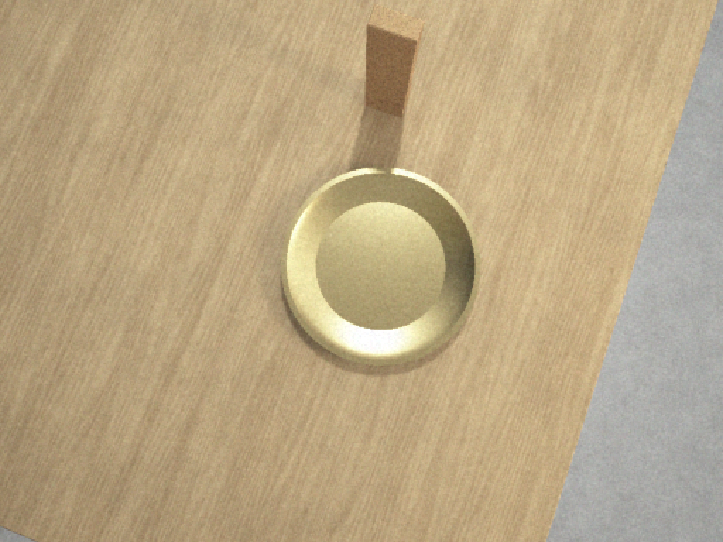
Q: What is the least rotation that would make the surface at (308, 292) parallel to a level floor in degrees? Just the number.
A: 22
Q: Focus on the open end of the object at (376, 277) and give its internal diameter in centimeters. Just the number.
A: 14.8
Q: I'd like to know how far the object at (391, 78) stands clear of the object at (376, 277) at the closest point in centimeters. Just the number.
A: 4.8
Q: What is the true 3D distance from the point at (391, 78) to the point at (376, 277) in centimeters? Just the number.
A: 14.9
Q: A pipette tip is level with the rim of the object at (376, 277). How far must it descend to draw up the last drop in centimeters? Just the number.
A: 1.0
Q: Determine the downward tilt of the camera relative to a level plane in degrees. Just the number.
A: 84
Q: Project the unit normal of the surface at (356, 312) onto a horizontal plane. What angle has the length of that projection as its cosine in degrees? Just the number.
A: 90
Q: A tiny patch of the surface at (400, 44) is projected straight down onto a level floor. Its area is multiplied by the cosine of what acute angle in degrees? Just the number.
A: 89
